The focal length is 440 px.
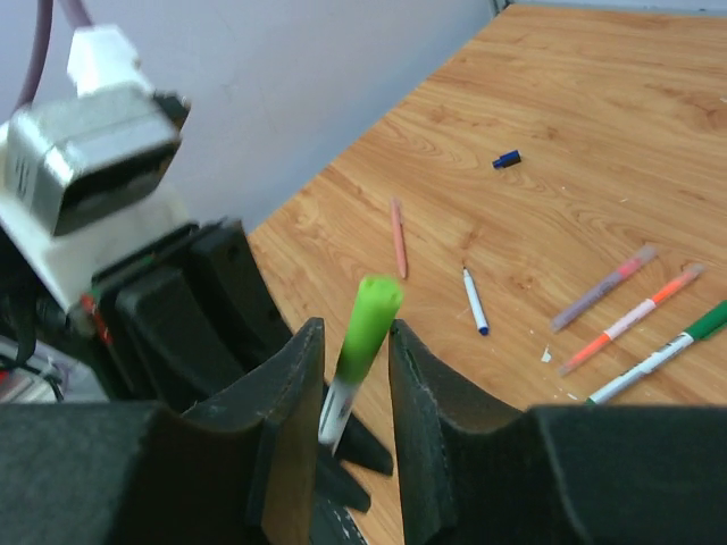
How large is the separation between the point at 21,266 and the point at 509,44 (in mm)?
748

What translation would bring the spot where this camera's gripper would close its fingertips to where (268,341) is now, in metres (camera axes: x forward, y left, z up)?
(0.033, 0.031, -0.010)

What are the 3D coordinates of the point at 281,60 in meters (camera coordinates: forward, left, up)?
(0.677, 0.122, 0.322)

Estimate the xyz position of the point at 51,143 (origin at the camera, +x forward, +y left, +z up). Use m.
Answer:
(0.116, 0.082, 0.033)

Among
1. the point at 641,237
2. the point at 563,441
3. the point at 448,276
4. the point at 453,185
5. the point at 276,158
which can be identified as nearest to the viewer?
the point at 563,441

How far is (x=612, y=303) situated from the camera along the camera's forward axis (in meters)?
0.397

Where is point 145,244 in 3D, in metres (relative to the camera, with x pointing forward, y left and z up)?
(0.171, 0.083, 0.010)

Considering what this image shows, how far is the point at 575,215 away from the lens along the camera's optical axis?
18.48 inches

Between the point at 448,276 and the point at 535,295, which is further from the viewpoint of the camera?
the point at 448,276

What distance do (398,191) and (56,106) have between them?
0.522 metres

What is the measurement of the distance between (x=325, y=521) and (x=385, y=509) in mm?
60

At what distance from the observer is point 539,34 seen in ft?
2.267

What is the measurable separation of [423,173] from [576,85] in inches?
9.12

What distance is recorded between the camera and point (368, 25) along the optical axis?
72.3 cm

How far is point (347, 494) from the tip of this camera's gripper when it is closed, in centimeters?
7.1

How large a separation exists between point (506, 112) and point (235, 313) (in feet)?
1.843

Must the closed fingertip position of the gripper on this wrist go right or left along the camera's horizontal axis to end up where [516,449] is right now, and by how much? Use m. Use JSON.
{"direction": "right", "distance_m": 0.019}

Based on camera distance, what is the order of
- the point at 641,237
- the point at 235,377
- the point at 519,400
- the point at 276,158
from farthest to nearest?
the point at 276,158 → the point at 641,237 → the point at 519,400 → the point at 235,377

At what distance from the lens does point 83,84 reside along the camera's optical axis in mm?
147

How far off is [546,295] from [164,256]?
14.59 inches

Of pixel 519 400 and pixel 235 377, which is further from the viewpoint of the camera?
pixel 519 400

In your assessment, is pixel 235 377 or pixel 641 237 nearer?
pixel 235 377

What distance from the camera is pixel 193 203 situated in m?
0.714

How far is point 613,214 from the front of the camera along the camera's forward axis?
44.9cm

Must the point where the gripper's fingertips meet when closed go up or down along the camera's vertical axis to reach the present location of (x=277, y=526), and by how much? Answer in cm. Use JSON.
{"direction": "down", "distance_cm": 2.3}

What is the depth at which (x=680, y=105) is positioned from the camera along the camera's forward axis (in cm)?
49.0

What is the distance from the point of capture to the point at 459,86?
0.703 meters
